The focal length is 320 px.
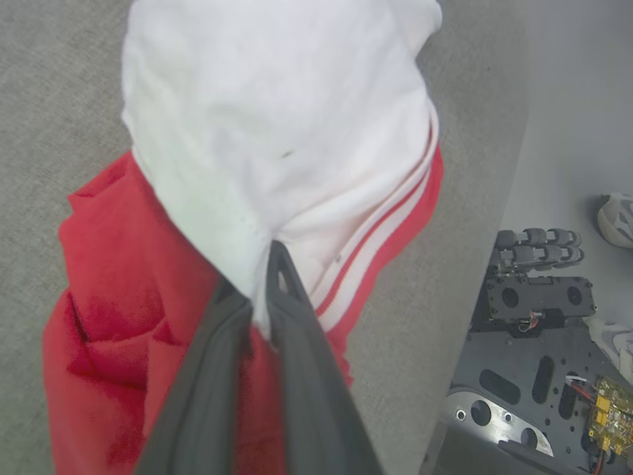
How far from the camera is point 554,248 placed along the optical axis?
44.3 cm

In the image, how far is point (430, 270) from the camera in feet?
0.60

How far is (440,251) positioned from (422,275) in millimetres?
19

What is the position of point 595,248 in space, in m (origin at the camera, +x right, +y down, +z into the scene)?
(0.595, 0.023, 0.751)

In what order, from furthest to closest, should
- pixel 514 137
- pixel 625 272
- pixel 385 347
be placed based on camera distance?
pixel 625 272
pixel 514 137
pixel 385 347

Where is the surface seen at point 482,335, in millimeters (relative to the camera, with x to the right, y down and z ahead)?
(222, 133, 469)

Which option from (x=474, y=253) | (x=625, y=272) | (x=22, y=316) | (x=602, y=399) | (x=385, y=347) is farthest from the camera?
(x=625, y=272)

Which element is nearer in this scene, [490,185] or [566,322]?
[490,185]

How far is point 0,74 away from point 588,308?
0.65 meters

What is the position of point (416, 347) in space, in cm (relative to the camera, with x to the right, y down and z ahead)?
(5.0, 5.6, 17.5)

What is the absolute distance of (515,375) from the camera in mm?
476

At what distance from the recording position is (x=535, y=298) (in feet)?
1.52

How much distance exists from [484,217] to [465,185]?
0.078 ft

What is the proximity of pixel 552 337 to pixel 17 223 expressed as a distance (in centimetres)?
62.1

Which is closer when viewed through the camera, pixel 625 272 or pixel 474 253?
pixel 474 253

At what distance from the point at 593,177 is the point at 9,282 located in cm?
101.7

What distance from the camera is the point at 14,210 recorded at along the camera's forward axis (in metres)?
0.11

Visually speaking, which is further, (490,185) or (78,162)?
(490,185)

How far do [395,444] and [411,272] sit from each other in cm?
8.5

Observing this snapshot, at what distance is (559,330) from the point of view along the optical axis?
51.1 cm

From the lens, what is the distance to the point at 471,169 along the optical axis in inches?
8.00

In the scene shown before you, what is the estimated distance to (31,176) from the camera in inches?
4.42

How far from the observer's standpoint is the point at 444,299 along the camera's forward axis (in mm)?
187
